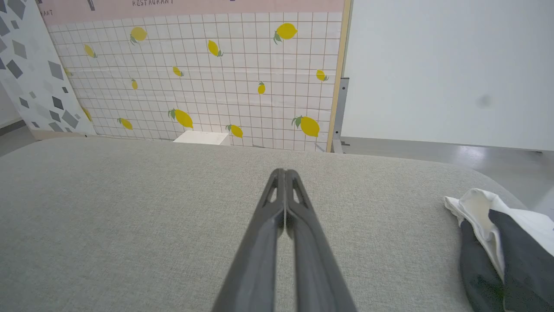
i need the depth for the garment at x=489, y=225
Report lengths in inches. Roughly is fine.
9
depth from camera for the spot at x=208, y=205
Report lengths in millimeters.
297
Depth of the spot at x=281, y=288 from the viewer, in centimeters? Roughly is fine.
20
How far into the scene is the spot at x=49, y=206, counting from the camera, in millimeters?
300
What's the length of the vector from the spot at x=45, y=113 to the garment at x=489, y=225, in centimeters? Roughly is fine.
187
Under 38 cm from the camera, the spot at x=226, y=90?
No.
